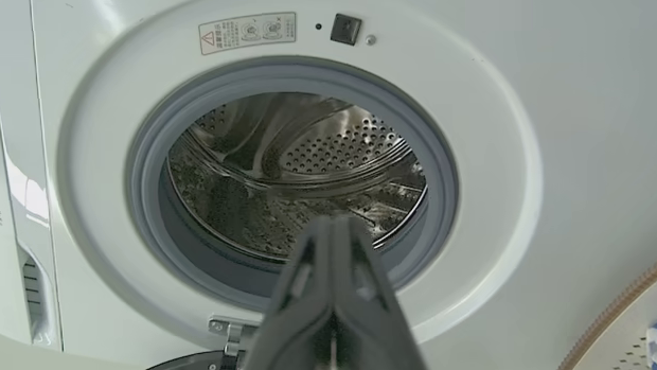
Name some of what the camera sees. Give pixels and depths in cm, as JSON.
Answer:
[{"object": "hinge", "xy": [229, 337], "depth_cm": 65.5}]

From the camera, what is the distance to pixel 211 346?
2.207 feet

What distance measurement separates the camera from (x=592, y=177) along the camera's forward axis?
50.5cm

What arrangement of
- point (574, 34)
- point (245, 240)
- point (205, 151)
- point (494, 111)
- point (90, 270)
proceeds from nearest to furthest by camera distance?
point (574, 34)
point (494, 111)
point (90, 270)
point (245, 240)
point (205, 151)

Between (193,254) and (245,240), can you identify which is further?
(245,240)

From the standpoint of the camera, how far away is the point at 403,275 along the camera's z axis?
61.3cm

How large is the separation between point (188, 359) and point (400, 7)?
1.538ft

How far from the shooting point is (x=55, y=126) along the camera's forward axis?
0.468 m

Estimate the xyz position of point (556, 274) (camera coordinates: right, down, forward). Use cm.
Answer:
(25.5, 10.0, 58.6)

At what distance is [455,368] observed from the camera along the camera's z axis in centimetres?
69.6

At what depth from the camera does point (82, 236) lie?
55.5 centimetres

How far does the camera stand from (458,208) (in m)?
0.553

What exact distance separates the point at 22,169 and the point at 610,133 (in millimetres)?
549

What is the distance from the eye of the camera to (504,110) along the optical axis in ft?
1.573

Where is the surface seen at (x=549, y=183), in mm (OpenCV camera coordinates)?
(213, -1, 509)

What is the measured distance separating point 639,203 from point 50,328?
684 mm

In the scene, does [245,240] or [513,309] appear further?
[245,240]

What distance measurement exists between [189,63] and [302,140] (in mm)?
491
